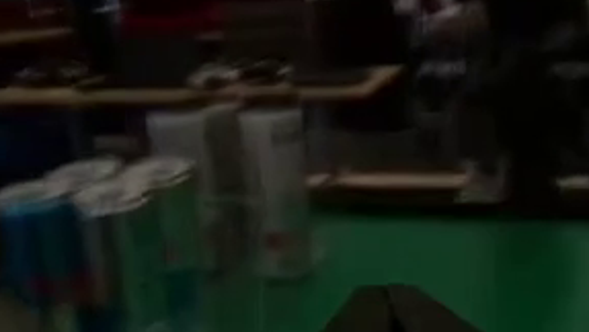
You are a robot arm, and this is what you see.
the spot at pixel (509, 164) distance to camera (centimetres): 74.8
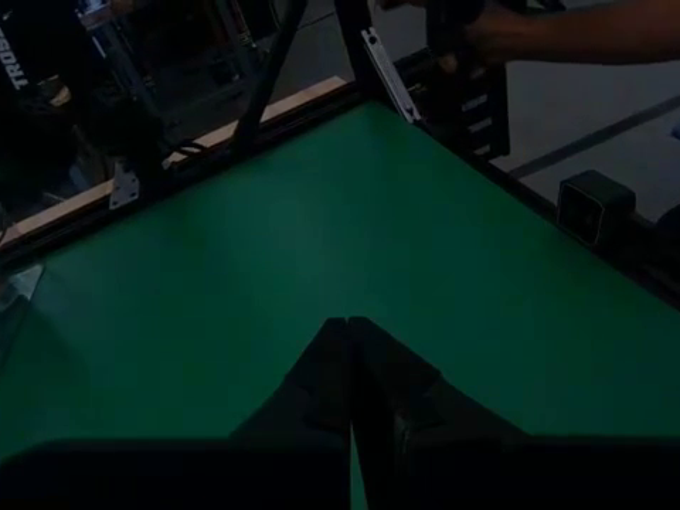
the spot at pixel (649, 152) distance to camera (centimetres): 168.7
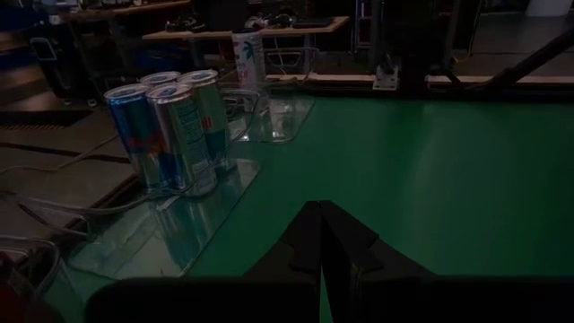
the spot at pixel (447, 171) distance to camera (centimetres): 38.3
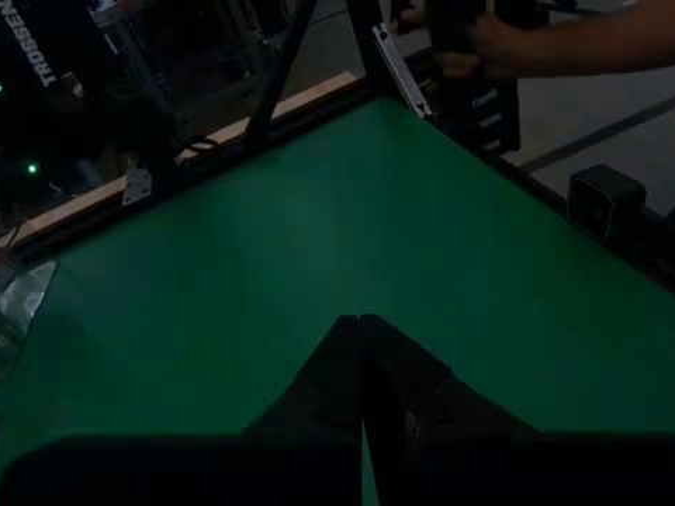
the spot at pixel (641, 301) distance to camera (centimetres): 32.8
